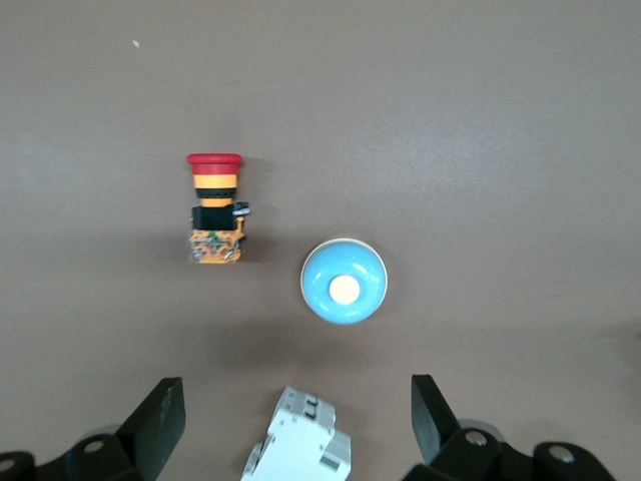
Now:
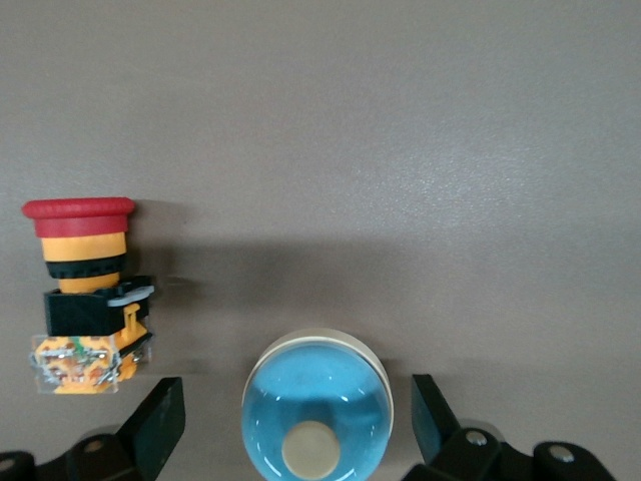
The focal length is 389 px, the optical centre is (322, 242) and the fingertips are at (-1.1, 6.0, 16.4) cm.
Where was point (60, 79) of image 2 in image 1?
[194, 81]
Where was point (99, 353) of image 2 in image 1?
[226, 241]
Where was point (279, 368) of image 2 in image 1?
[327, 251]
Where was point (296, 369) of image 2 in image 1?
[336, 252]
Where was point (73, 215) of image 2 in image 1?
[213, 162]
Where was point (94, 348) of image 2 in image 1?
[223, 238]
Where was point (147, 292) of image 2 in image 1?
[249, 210]
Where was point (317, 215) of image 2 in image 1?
[348, 171]
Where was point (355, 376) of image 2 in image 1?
[368, 259]
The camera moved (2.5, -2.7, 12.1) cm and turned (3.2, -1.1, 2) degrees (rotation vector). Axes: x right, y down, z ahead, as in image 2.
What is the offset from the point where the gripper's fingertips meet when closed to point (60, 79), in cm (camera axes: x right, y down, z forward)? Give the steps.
In image 1: (194, 81)
Lens distortion: small
Corrected for the turn = (194, 81) rotated by (-3.2, 1.1, -2) degrees = (200, 111)
Shift in x = 200 - 60 = 140 px
Pixels from centre = 200 - 322 = -122 px
Depth = (focal length * move right - pixels from centre * move ahead) / shift = (389 * 2.5 - (-122) * 12.1) / 140 = (972.5 - (-1476.2)) / 140 = 2448.7 / 140 = 17.5 cm
Right of the camera ~ -12.0 cm
Down from the camera ~ -7.4 cm
From the fingertips = (right, down, depth) - fingertips = (-12.0, -7.4, 17.5) - (-1.1, 6.0, 16.4) = (-10.9, -13.4, 1.1) cm
If I closed now, would that point be between the fingertips? no
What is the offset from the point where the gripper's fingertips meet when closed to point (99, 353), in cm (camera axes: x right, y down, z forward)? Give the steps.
In image 1: (226, 241)
Lens distortion: small
Corrected for the turn = (226, 241) rotated by (-3.2, 1.1, -2) degrees = (234, 266)
Shift in x = 234 - 99 = 135 px
Pixels from centre = 234 - 322 = -88 px
Depth = (focal length * move right - pixels from centre * move ahead) / shift = (389 * 2.5 - (-88) * 12.1) / 135 = (972.5 - (-1064.8)) / 135 = 2037.3 / 135 = 15.1 cm
Right of the camera = (x - centre x) * depth / focal length = (99 - 322) * 15.1 / 389 = -8.7 cm
Down from the camera = (y - centre y) * depth / focal length = (353 - 242) * 15.1 / 389 = 4.3 cm
From the fingertips = (right, down, depth) - fingertips = (-8.7, 4.3, 15.1) - (-1.1, 6.0, 16.4) = (-7.6, -1.7, -1.3) cm
If I closed now, would that point be between the fingertips? no
